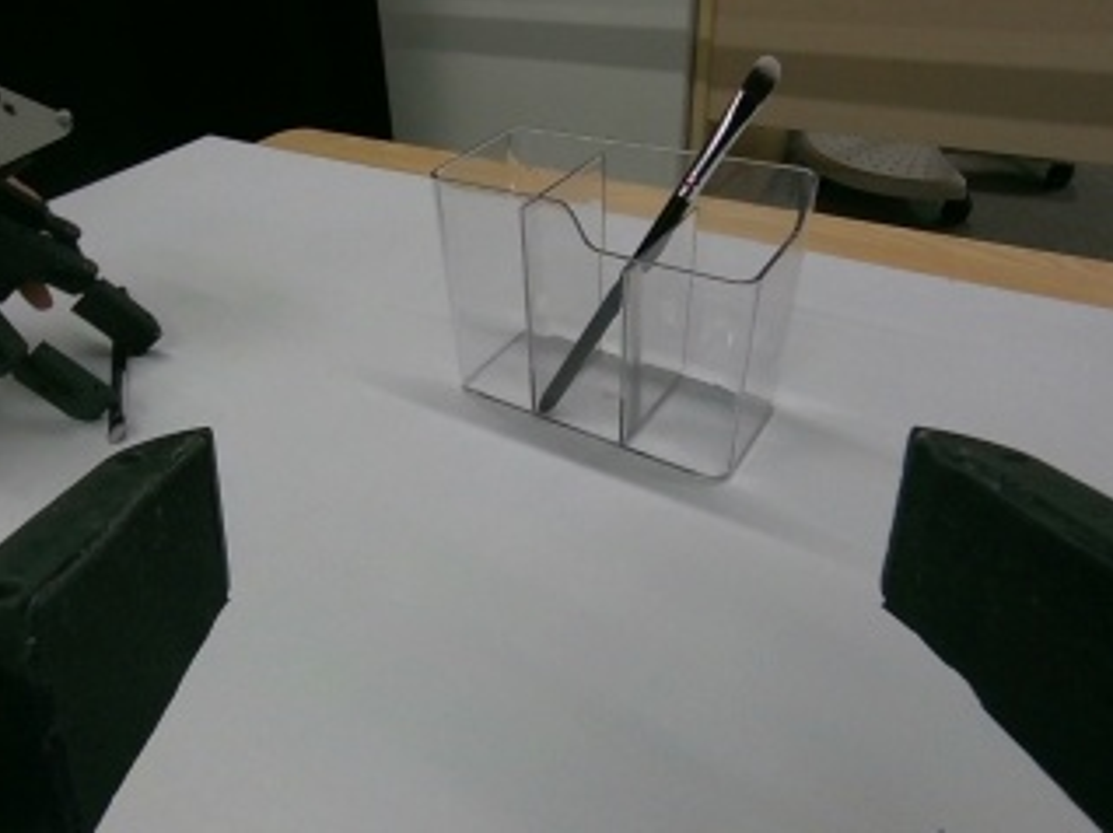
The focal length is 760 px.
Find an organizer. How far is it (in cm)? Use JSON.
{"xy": [551, 264], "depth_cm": 27.3}
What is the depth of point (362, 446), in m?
0.32
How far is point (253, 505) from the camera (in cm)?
29.8
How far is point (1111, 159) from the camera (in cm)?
116.1
